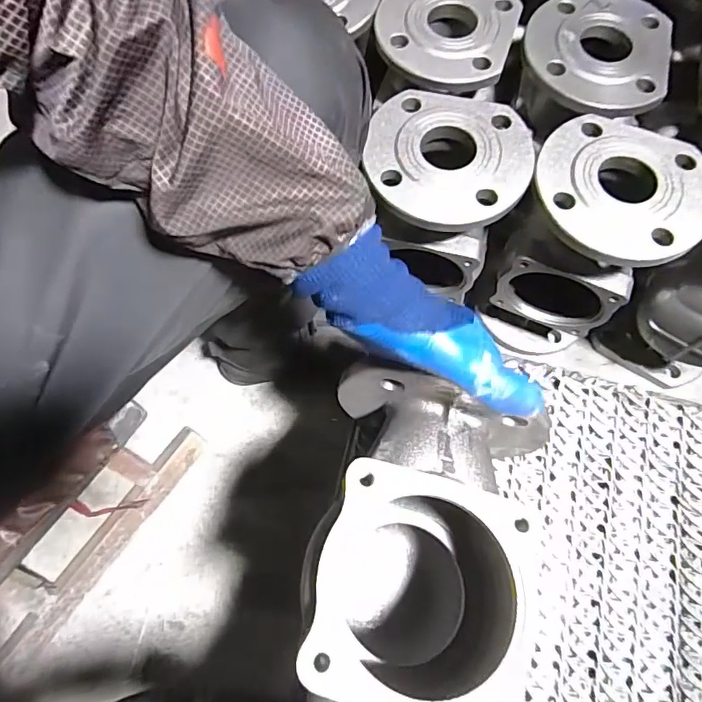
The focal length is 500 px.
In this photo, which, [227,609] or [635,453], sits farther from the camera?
[227,609]

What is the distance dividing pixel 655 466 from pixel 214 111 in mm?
455

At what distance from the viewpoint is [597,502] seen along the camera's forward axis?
0.444 metres

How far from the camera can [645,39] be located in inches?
19.66

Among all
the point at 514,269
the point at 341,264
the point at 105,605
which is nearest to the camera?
the point at 341,264

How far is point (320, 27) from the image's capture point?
28.2cm

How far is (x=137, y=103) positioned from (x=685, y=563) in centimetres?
51.7

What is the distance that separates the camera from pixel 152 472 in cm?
61.4

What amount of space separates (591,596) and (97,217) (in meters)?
0.461

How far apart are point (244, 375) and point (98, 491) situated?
0.233 metres

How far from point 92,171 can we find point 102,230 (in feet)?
0.169

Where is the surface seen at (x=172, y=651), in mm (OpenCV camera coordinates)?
(-207, 347, 594)

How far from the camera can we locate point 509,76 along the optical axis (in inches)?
25.51

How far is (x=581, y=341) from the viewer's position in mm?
691

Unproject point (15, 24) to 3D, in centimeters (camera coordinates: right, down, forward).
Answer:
(-12.1, -11.8, 17.5)

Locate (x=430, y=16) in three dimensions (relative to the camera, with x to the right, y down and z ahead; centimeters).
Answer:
(8.6, -35.9, 52.6)

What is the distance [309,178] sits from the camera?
0.814 ft

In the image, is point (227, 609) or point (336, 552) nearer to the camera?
point (336, 552)

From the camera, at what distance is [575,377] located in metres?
0.470

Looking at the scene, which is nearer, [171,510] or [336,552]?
[336,552]

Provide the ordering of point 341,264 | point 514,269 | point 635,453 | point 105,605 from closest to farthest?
point 341,264, point 635,453, point 514,269, point 105,605

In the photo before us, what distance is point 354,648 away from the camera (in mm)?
274

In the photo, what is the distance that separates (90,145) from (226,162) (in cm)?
6.1
